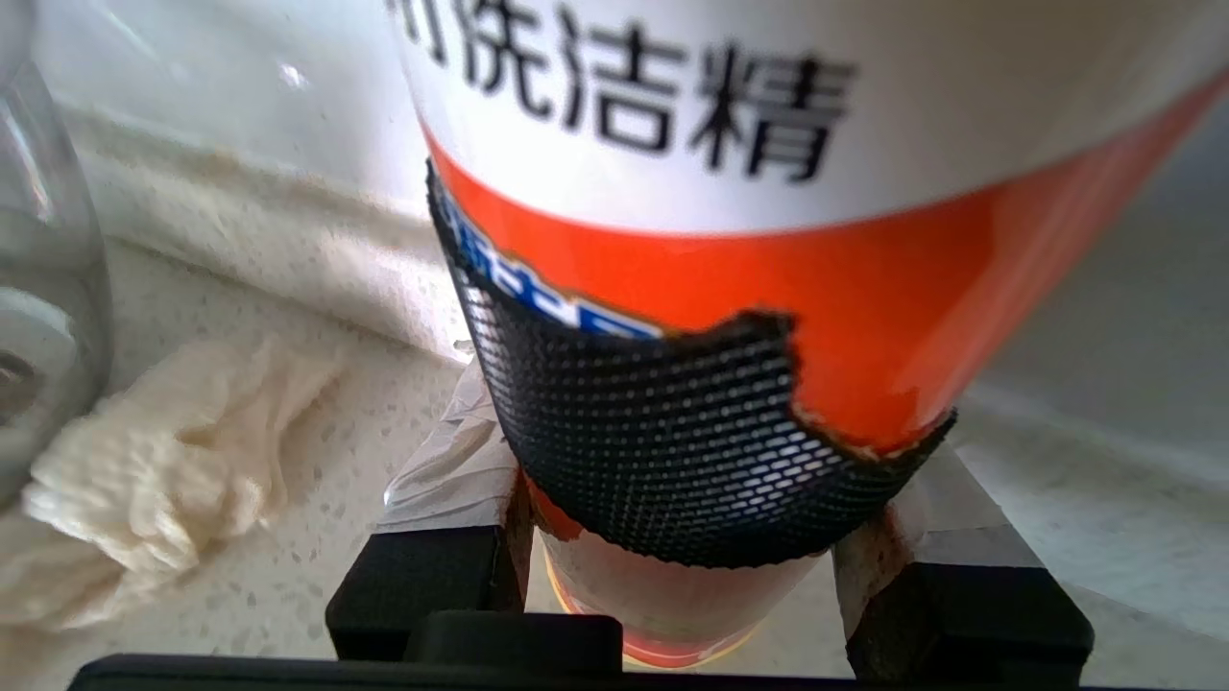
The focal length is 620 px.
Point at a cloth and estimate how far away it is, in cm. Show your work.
Position in the image: (156, 473)
Edges: (107, 400), (206, 548)
Span in the image = sqrt((206 - 107)**2 + (548 - 400)**2) = 178 px
True span ~ 4.3 cm
Depth = focal length * true span / span in the image = 620 * 4.3 / 178 = 15.0 cm
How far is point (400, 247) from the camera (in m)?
0.169
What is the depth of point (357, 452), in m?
0.176
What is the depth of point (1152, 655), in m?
0.145
